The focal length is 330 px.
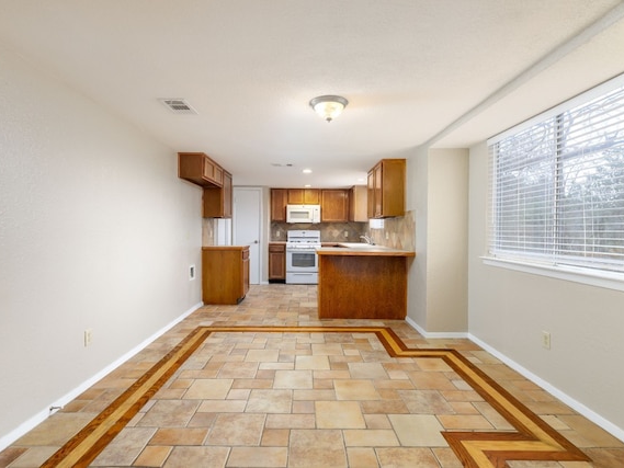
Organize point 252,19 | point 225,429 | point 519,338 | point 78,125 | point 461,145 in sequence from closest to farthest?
point 252,19
point 225,429
point 78,125
point 519,338
point 461,145

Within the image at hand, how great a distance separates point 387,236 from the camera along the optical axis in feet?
17.6

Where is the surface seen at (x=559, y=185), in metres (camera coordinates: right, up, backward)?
(1.76, 0.34, -2.38)

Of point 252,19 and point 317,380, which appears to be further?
point 317,380

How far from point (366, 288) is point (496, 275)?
1667mm

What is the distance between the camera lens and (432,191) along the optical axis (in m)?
3.57

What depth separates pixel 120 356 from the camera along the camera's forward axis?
2.76m

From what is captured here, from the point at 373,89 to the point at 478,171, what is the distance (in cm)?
176

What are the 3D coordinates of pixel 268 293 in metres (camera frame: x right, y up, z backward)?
(-0.82, -1.10, -6.07)

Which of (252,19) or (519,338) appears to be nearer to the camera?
(252,19)

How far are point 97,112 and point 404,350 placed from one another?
11.0 feet

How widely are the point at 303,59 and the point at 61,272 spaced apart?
2.02 metres

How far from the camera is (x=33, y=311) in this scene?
188 centimetres

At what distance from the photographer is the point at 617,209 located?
1912 millimetres

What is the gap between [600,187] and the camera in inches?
80.0

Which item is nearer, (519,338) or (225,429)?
(225,429)

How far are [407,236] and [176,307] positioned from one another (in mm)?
3044

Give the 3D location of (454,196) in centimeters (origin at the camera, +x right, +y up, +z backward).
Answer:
(153, 40, -358)

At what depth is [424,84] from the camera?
7.05ft

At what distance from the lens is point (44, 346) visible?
1956 mm

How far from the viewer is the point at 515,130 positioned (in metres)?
2.77

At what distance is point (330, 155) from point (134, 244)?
2475mm

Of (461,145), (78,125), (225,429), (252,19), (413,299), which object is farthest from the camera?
(413,299)
